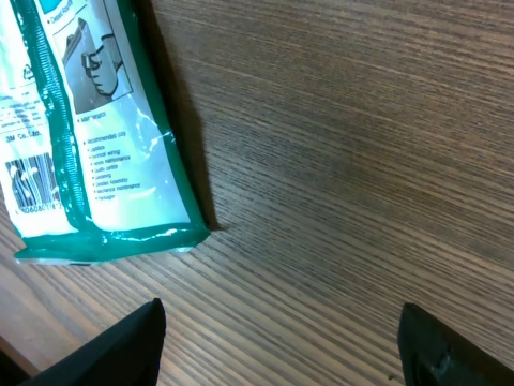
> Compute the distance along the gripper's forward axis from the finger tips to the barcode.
10.5 cm
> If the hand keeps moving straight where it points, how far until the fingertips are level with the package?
8.5 cm
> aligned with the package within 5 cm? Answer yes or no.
no
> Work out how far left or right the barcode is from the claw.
left: 13.9 cm
